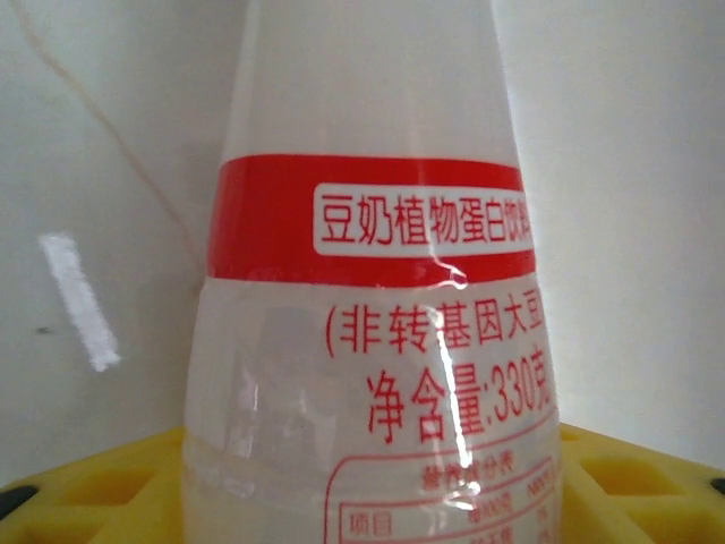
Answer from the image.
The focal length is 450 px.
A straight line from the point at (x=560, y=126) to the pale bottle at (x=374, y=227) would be 8.0 centimetres long.
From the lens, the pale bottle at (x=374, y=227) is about 5.9 centimetres away.
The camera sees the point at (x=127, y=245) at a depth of 9.7 centimetres.
